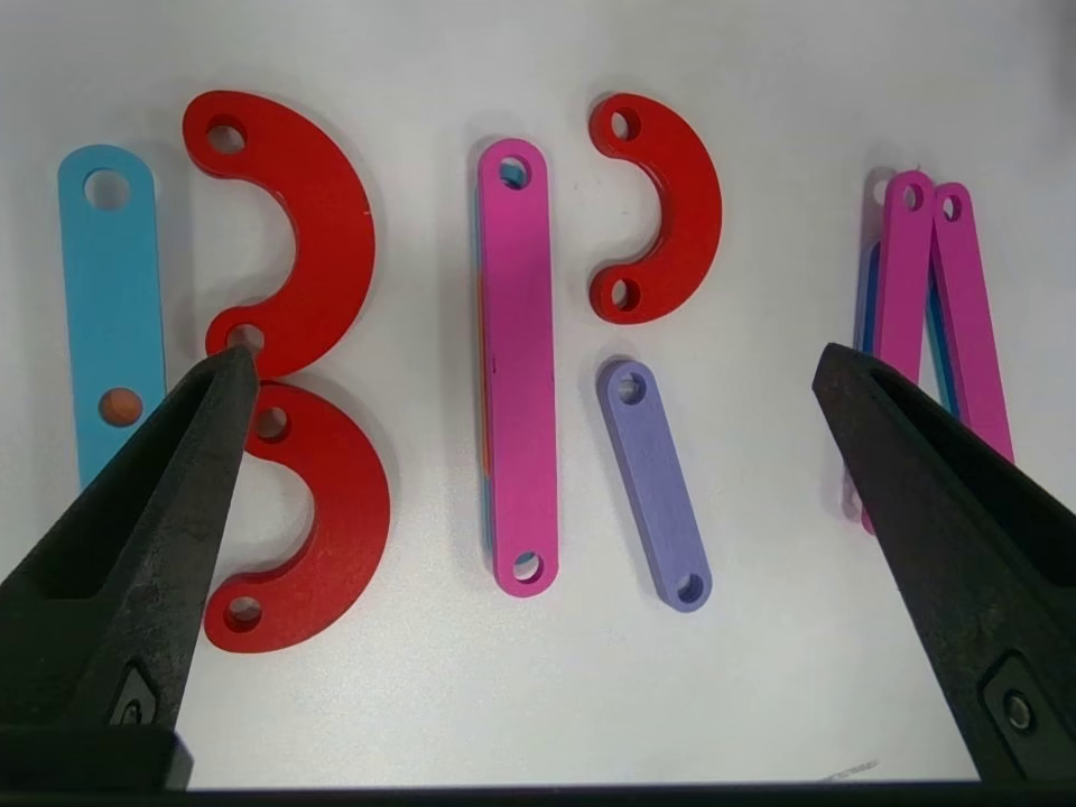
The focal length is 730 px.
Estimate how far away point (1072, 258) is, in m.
0.299
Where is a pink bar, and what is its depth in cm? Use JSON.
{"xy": [515, 211], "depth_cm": 20.4}
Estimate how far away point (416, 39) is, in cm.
19.8
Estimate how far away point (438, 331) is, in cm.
20.8
